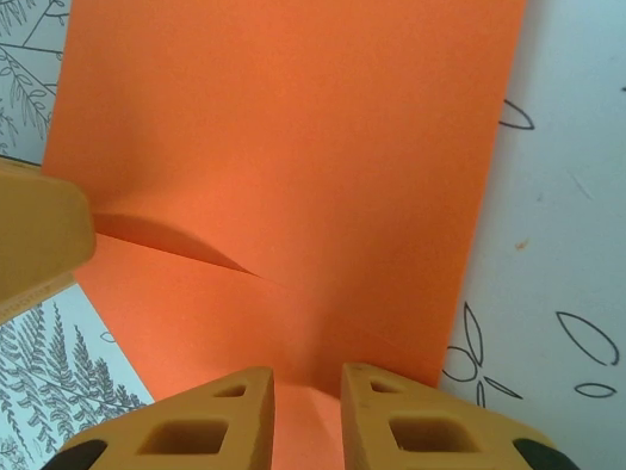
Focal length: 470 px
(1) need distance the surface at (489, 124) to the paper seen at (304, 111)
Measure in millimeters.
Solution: ~31 millimeters
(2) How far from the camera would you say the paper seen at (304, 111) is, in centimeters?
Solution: ~8.3 centimeters
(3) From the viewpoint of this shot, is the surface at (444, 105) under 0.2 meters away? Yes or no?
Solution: yes
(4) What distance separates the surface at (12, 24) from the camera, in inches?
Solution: ~5.2 inches
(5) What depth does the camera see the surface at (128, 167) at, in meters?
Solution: ~0.110 meters
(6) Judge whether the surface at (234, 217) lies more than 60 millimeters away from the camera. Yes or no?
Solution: yes
